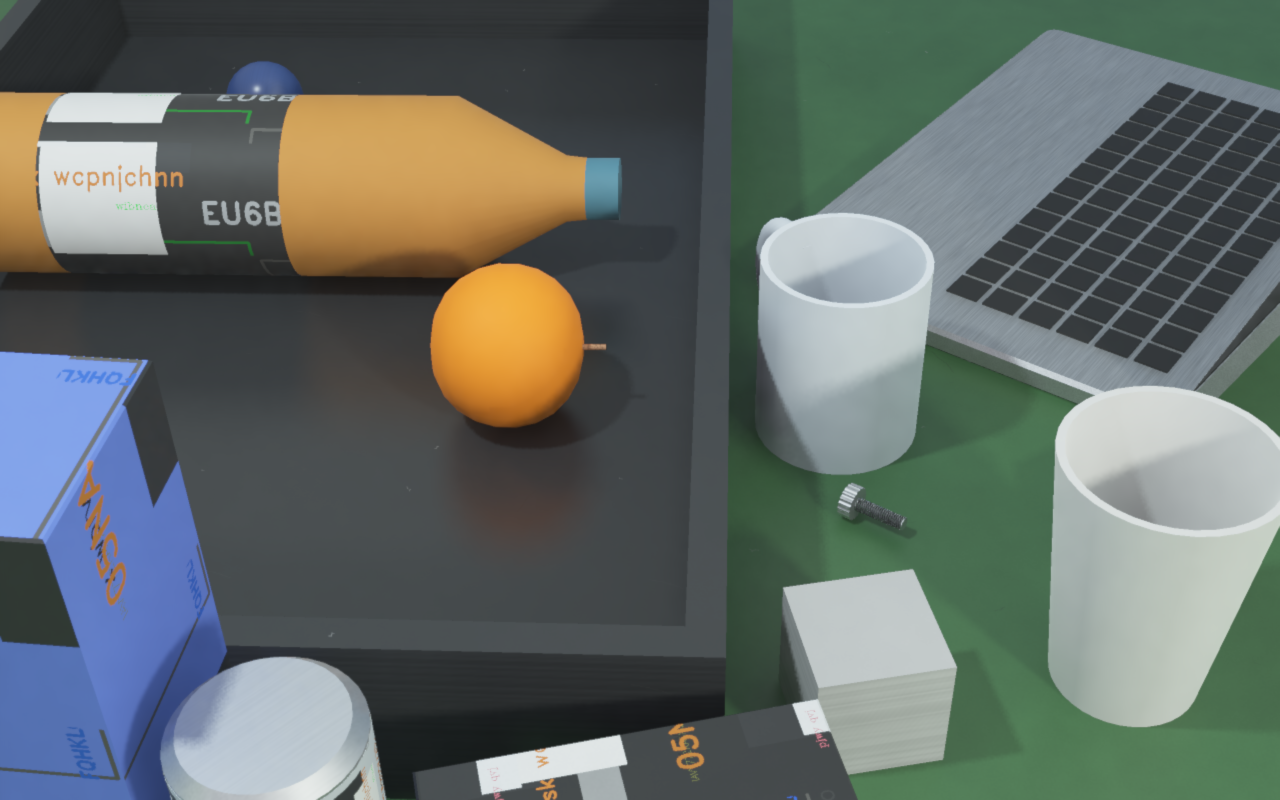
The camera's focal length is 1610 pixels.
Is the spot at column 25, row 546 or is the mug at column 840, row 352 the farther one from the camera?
The mug at column 840, row 352
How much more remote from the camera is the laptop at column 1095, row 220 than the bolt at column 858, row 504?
About 6.3 in
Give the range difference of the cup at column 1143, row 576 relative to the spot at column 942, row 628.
About -3.7 in
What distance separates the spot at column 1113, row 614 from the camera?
About 21.2 in
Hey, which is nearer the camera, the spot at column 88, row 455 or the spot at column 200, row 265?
The spot at column 88, row 455
